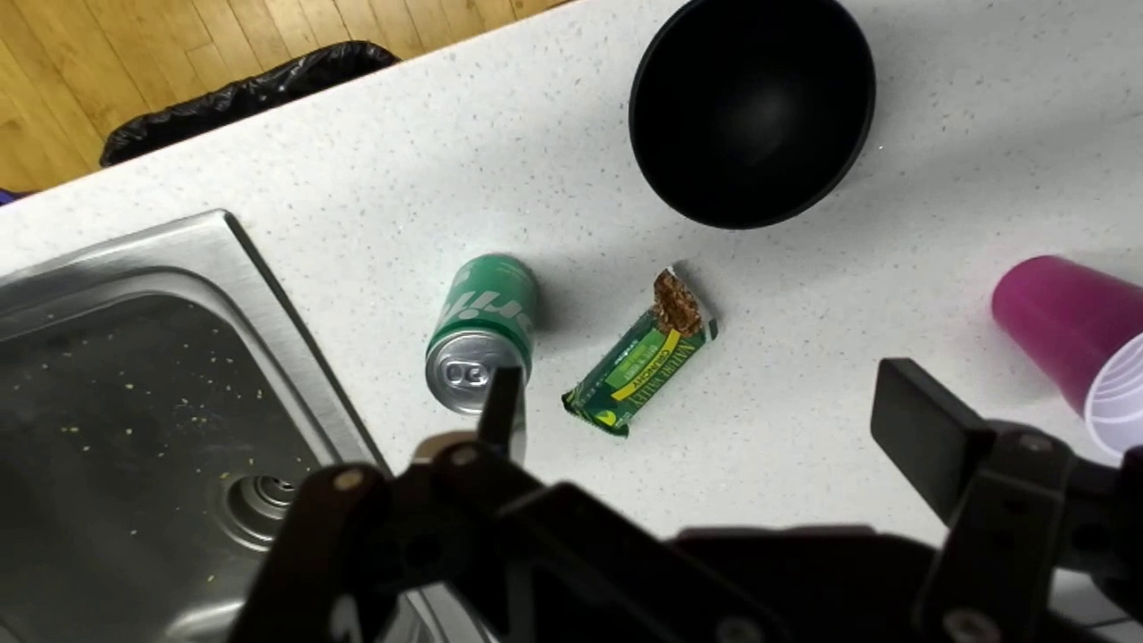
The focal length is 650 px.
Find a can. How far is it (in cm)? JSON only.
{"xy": [482, 336], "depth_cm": 34.0}
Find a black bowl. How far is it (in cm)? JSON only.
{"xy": [752, 92], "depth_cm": 37.1}
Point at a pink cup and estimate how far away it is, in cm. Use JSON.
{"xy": [1065, 309], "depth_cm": 39.5}
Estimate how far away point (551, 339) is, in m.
0.45
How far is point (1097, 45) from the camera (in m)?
0.37
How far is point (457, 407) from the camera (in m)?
0.36
